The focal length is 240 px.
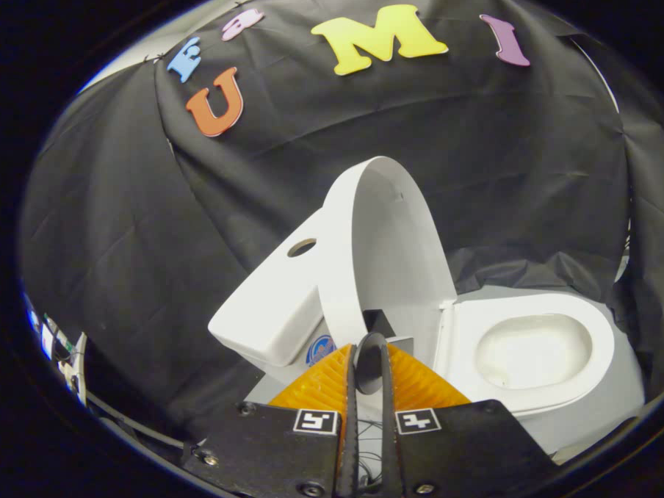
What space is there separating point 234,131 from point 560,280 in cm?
173.6

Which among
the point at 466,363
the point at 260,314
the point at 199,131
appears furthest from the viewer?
the point at 199,131

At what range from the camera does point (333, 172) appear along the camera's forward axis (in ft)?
2.97

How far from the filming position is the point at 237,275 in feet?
4.08

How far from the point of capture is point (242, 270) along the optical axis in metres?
1.27

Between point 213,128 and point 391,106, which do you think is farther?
point 213,128

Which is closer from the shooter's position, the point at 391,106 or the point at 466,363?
the point at 466,363

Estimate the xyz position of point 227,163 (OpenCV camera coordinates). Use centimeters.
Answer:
(-50.5, -44.9, 95.8)

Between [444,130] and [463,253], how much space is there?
26.04 inches

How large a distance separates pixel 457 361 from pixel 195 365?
1.18 metres

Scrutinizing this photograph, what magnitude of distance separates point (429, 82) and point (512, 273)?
1.06m

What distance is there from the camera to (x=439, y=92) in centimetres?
58.7

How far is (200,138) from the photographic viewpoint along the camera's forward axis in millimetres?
885

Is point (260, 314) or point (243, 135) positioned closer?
point (260, 314)

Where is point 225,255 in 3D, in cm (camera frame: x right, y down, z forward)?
(-58.2, 4.0, 119.7)

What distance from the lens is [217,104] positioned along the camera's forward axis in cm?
76.9

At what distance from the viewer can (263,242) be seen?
120.1 cm

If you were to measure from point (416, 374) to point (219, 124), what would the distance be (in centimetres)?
118.0

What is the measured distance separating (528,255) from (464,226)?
411 millimetres

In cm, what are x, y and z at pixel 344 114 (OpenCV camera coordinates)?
(2.0, -57.1, 74.0)

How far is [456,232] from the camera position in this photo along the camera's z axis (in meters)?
0.95

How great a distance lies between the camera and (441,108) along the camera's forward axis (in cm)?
62.9

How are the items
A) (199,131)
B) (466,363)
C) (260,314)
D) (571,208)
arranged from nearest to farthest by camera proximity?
(260,314) → (466,363) → (571,208) → (199,131)
